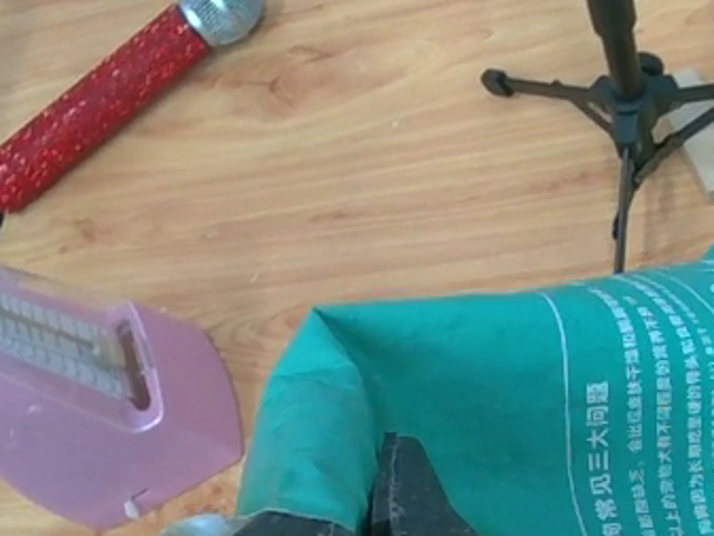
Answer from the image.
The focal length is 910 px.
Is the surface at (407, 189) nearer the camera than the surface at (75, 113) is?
Yep
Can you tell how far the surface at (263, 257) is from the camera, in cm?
About 55.8 cm.
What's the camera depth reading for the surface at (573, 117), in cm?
That's 51.4 cm.
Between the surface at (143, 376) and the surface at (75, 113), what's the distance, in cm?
Roughly 23.4 cm.
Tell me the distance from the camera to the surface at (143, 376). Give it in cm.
Around 47.6 cm.
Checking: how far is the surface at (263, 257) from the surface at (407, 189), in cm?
~9.7 cm
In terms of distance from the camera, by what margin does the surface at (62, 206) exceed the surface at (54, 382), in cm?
Roughly 22.2 cm farther from the camera.
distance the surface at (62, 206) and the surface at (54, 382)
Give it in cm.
Roughly 24.9 cm.
